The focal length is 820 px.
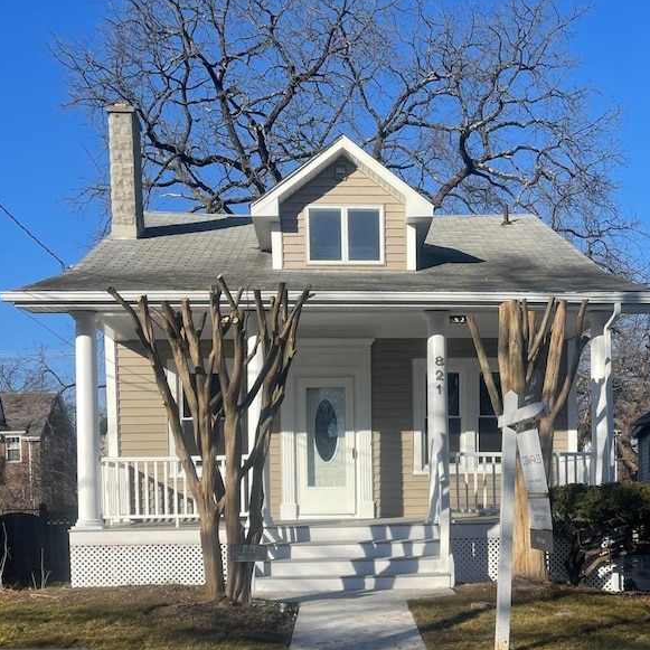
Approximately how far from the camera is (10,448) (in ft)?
107

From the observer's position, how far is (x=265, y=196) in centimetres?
1108

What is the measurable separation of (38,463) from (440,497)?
77.9 ft

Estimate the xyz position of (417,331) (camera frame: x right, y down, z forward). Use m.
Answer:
(1.34, 0.10, 11.90)

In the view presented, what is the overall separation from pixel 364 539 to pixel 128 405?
4.23m

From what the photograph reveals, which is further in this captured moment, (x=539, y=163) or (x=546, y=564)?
(x=539, y=163)

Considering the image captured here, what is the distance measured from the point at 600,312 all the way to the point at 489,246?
9.27 ft

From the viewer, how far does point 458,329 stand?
1204 centimetres

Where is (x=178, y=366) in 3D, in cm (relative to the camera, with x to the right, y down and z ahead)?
(-139, 39, 782)

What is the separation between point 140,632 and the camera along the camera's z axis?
687cm

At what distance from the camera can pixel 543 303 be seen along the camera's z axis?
10.2 metres

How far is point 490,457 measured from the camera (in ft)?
36.9

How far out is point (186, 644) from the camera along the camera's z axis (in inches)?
253

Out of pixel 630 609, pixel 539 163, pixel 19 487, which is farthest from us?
pixel 19 487

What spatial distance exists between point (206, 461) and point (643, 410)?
23.8 meters

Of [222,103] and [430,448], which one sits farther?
[222,103]

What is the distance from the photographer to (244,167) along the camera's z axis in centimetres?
2470

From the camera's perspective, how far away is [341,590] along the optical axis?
9055mm

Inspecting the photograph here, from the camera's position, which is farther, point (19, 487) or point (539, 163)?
point (19, 487)

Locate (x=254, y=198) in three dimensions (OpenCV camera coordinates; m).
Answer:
(-2.06, -3.70, 24.19)

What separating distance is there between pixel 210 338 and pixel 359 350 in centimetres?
219

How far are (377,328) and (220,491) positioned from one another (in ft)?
14.5

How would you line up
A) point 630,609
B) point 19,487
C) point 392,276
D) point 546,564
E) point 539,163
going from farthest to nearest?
point 19,487 → point 539,163 → point 392,276 → point 546,564 → point 630,609
